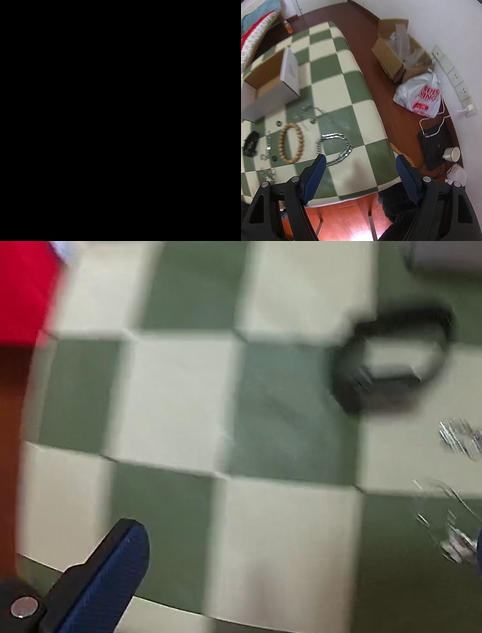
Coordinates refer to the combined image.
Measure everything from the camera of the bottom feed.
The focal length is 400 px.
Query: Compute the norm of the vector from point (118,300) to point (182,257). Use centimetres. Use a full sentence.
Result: The direct distance between point (118,300) and point (182,257) works out to 5.3 centimetres.
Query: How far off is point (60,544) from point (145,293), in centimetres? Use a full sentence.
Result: The direct distance between point (145,293) and point (60,544) works out to 17.5 centimetres.
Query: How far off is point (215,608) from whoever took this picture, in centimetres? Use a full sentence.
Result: The camera is separated from point (215,608) by 20.9 centimetres.
